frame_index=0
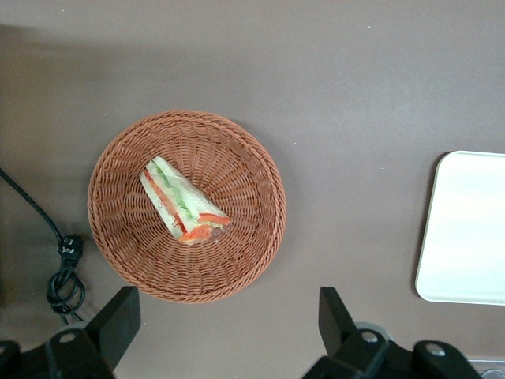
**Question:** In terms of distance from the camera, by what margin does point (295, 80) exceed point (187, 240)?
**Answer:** 3.5 inches

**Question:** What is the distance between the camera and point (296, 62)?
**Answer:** 18.5 inches

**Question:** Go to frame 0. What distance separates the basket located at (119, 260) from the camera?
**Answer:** 18.4 inches

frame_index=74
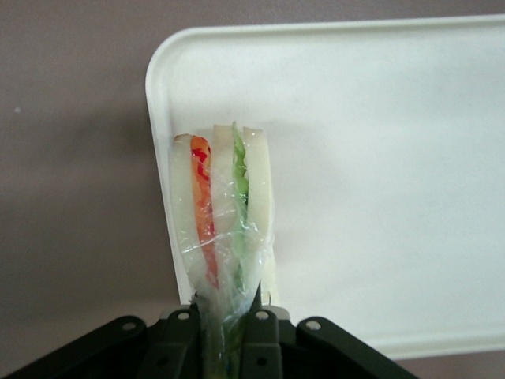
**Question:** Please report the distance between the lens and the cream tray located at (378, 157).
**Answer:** 8.6 inches

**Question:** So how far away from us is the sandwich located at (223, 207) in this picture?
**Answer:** 5.2 inches

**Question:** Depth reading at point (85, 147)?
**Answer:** 8.0 inches

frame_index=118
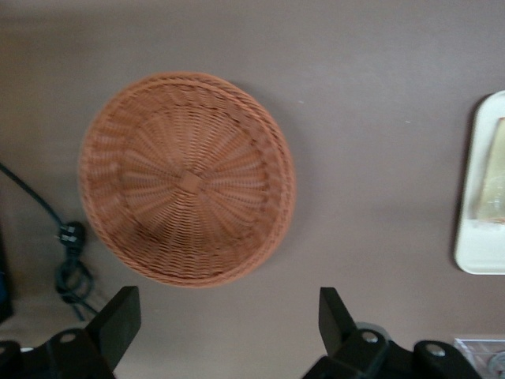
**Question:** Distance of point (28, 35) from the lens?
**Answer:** 16.8 inches

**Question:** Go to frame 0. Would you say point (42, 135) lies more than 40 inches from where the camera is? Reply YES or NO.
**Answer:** NO

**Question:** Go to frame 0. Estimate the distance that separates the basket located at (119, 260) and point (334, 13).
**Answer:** 19.5 inches

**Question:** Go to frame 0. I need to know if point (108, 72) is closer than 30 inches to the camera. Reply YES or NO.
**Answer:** YES

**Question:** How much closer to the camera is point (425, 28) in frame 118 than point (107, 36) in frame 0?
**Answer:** 2.4 inches

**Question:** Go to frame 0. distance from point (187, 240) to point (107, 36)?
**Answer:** 13.1 inches

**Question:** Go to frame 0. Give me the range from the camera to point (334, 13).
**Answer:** 18.0 inches

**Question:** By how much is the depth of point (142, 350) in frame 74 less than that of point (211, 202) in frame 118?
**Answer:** 13.7 inches

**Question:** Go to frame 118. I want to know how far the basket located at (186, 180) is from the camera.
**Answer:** 17.6 inches

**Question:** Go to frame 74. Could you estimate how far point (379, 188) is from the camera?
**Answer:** 9.0 inches

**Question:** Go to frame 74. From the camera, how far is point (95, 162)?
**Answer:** 8.2 inches

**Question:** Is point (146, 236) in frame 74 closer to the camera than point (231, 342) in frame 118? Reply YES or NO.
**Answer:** YES

